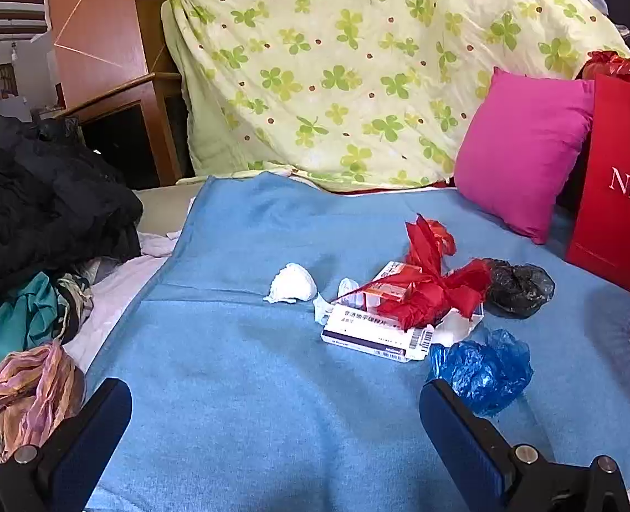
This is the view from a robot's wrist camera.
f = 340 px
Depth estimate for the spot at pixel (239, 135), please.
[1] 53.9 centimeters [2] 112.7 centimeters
2
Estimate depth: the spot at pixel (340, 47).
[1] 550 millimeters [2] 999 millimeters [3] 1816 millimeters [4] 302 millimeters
2
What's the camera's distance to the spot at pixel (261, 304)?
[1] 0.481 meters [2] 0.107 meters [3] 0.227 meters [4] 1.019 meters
1
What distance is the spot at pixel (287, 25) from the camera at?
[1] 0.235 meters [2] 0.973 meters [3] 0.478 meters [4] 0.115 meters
2
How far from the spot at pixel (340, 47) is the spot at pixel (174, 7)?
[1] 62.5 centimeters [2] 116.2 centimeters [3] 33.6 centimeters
1
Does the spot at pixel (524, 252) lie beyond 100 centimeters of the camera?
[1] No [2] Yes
1
